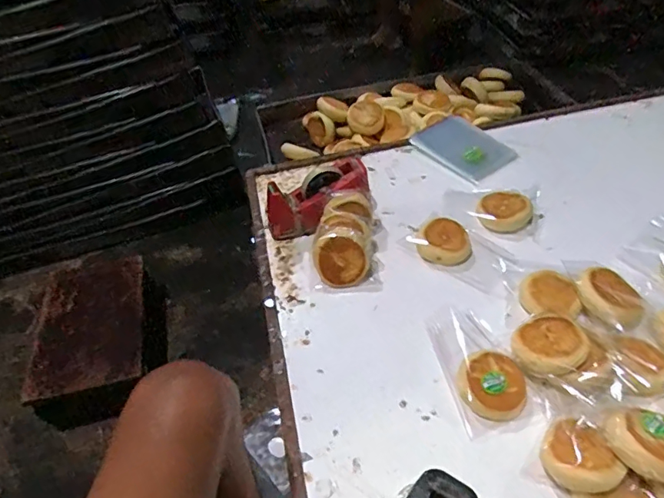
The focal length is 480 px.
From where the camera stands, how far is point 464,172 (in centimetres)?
109.0

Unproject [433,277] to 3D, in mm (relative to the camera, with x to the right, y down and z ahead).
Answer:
(175, 50, 827)

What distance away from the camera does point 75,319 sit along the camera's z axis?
1008 millimetres

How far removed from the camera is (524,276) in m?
0.79

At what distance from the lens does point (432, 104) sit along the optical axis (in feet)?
4.24

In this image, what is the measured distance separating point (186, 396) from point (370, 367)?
0.36 m

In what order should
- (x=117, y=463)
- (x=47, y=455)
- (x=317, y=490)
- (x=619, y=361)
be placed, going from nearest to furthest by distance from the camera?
(x=117, y=463) < (x=317, y=490) < (x=619, y=361) < (x=47, y=455)

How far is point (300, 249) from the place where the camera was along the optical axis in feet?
2.99

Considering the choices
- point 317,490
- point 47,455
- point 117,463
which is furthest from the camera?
point 47,455

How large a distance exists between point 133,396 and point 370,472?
1.098 ft

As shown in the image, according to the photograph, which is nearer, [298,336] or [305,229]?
[298,336]

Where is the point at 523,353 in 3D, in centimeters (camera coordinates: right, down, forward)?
(28.2, 15.3, 70.2)

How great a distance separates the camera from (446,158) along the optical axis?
1.11 m

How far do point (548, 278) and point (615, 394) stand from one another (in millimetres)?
207

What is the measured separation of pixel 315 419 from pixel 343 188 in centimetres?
44.4

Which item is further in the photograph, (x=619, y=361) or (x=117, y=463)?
(x=619, y=361)

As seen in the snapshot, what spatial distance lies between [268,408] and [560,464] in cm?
55.8

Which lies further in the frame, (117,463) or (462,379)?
(462,379)

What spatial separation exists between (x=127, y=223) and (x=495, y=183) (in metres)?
0.95

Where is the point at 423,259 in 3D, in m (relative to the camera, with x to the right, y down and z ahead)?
(0.163, 0.019, 0.856)

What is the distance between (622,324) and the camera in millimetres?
711

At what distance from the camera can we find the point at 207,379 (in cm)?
44.7

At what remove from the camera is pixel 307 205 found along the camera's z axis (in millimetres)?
926
